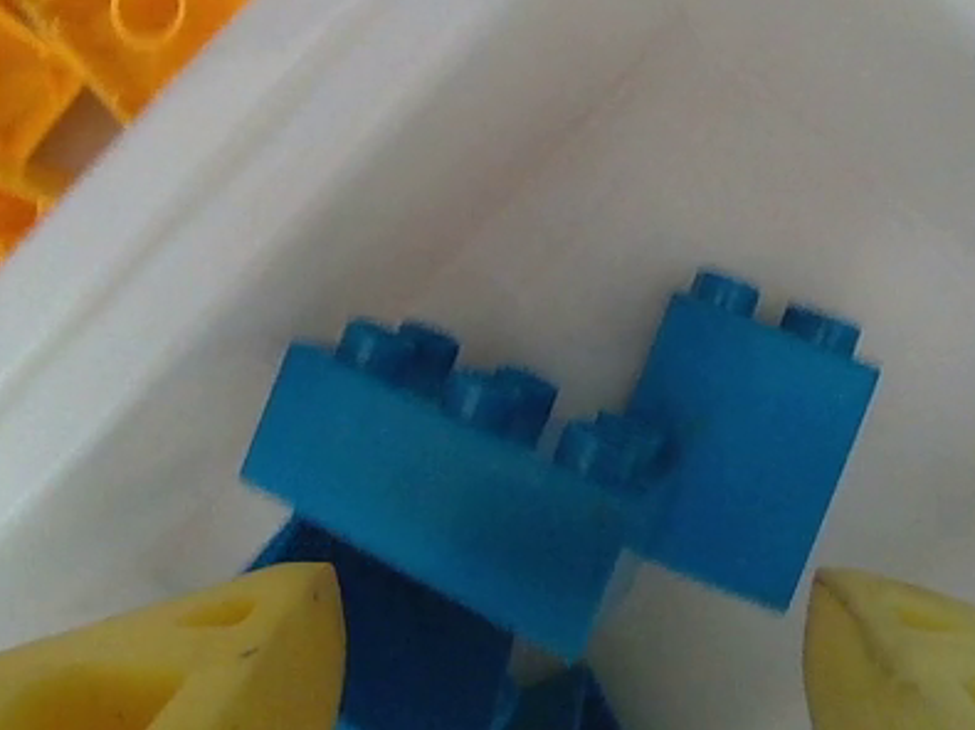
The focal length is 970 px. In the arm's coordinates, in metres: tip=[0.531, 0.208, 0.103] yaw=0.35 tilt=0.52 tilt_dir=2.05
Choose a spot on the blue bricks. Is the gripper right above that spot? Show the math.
Blue bricks: at (457, 464)
Spot straight below the gripper: (588, 564)
Offset right in the image ≈ -0.015 m
Offset up in the image ≈ 0.011 m
Image right, in the arm's axes = (cos(yaw), sin(yaw)) = (cos(0.35), sin(0.35)) = (0.939, 0.343)
Image up, in the arm's axes = (-sin(yaw), cos(yaw)) = (-0.343, 0.939)
Move = offset right · image right + offset up · image up = -0.015 · (0.939, 0.343) + 0.011 · (-0.343, 0.939) = (-0.018, 0.005) m
Target = tip + move = (0.531, 0.208) + (-0.018, 0.005) = (0.513, 0.213) m
Distance to move = √((-0.018)² + 0.005²) = 0.019 m
Lined up (within 0.02 m)? 0.019 < 0.02, so yes
